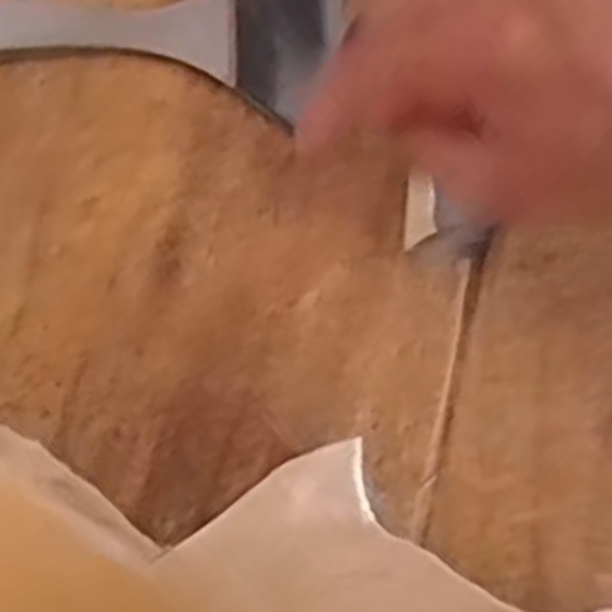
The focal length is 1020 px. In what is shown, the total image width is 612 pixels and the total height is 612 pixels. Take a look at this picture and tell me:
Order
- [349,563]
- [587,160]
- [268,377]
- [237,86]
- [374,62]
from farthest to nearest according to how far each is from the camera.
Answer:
[237,86]
[268,377]
[349,563]
[374,62]
[587,160]

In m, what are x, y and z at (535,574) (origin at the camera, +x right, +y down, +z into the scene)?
(0.071, 0.083, 0.325)

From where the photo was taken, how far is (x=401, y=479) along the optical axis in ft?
1.116

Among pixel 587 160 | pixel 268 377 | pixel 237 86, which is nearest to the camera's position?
pixel 587 160

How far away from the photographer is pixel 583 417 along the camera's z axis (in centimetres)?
35.1

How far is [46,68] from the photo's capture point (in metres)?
0.393

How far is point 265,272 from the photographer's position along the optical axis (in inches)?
14.40

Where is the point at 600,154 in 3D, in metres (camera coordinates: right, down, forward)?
(0.068, -0.035, 0.241)

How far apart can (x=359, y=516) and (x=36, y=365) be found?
0.120 metres

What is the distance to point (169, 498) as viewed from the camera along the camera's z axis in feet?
1.070

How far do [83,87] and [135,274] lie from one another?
84 mm

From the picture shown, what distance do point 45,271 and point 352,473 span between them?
130mm

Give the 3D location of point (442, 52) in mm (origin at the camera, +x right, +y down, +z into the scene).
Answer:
(33, -62, 252)

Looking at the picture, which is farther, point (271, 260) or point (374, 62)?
point (271, 260)

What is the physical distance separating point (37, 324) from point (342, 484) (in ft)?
0.388

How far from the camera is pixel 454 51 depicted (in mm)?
250

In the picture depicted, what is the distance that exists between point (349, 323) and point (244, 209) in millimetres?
58

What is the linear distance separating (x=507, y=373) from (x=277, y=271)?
87mm

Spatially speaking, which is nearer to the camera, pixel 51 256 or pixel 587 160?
pixel 587 160

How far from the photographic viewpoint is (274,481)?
1.072 feet

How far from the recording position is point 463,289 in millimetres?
369

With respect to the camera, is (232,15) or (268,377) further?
(232,15)

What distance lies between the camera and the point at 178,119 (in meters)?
0.390
